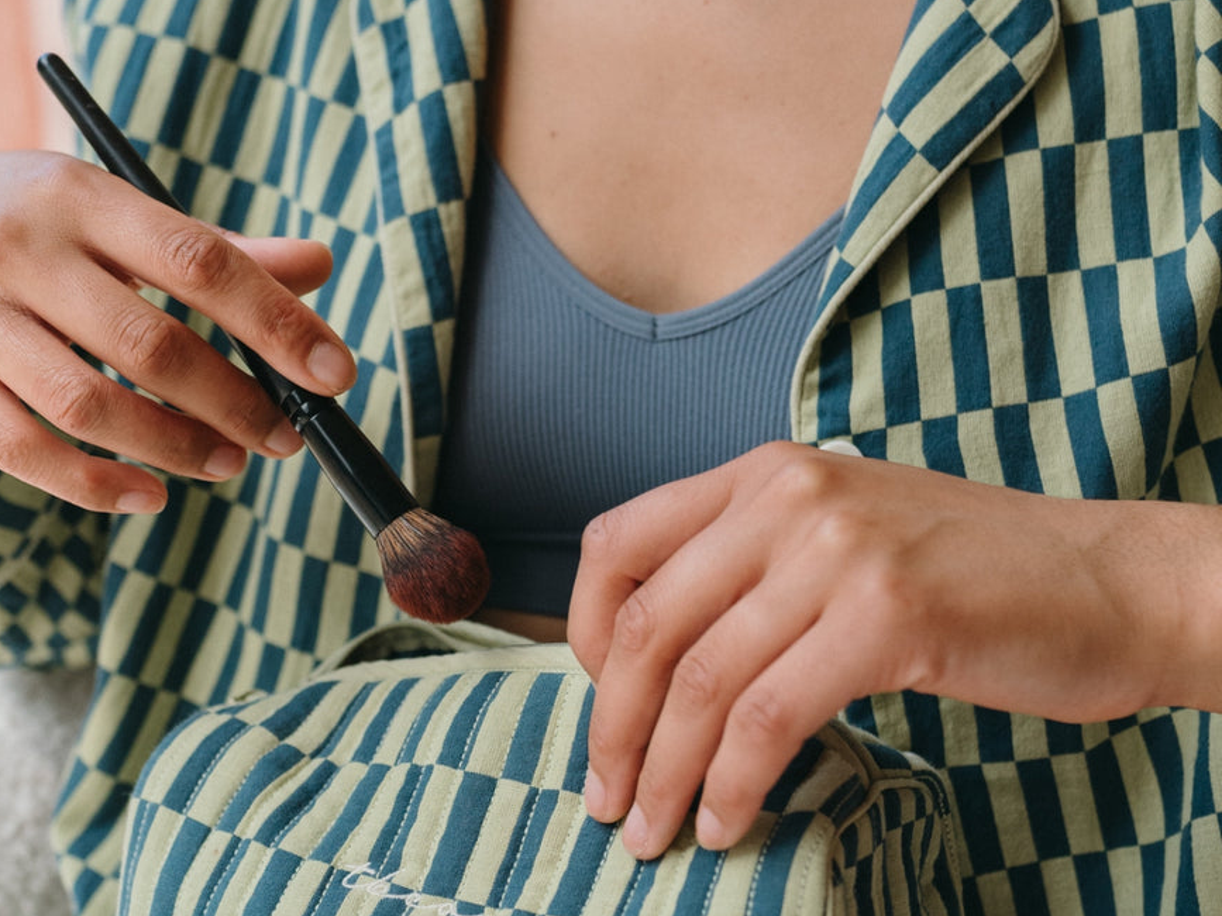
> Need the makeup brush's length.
17.9 centimeters, roughly.
